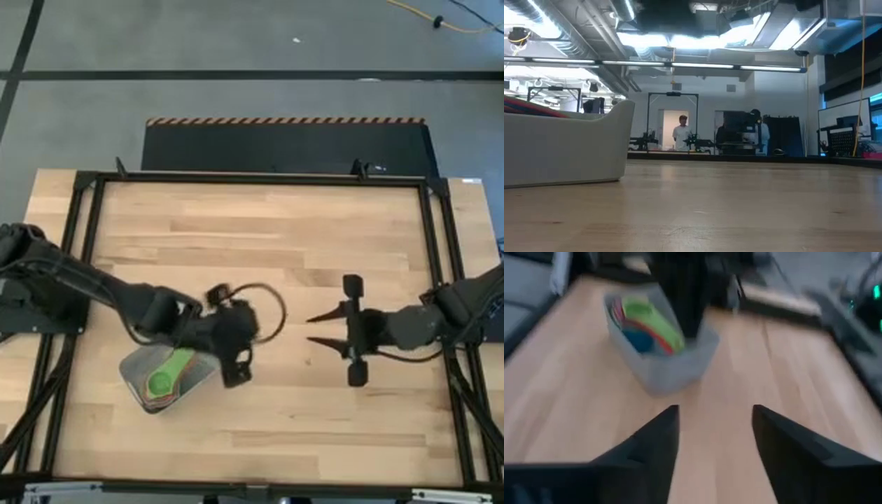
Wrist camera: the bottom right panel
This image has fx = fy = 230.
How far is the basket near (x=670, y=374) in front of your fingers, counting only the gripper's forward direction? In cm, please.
Roughly 23.1 cm.
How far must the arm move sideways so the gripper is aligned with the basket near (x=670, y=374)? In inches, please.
It's 2.1 in to the left.
